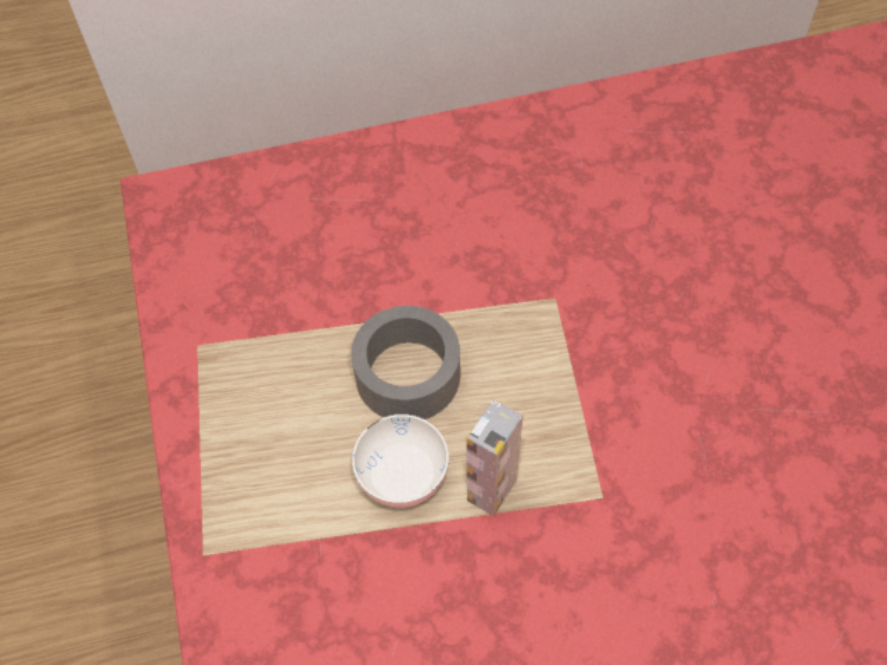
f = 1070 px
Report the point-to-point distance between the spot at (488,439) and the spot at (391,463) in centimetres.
16.5

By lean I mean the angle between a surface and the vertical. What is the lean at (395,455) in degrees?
90

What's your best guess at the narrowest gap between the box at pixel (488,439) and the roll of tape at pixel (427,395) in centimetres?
7.5

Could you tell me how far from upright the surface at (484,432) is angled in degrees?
90

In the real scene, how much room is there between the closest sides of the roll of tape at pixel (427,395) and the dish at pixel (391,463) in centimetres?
1.0

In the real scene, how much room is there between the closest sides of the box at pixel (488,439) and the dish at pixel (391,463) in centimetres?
2.3

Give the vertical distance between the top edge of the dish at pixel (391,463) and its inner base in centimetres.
3.3

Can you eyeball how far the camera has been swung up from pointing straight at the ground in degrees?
31

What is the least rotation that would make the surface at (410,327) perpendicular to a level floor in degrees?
0

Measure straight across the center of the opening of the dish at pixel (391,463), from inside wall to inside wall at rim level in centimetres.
8.5

